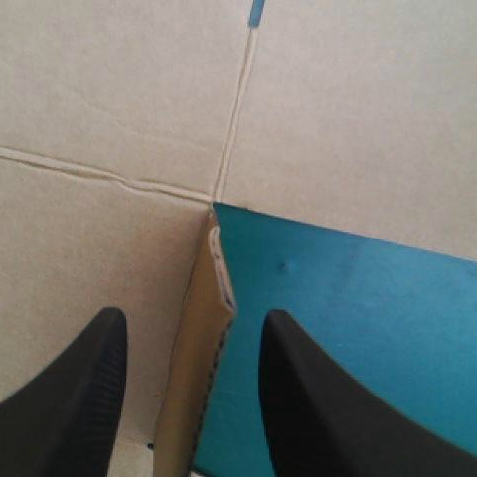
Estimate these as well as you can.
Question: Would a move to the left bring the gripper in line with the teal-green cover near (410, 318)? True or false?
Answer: false

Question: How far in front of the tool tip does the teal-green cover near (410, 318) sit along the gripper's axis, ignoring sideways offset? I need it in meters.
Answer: The teal-green cover near (410, 318) is 0.050 m ahead.

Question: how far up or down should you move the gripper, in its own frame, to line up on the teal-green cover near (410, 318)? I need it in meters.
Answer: It's 0.024 m down in the gripper's frame.

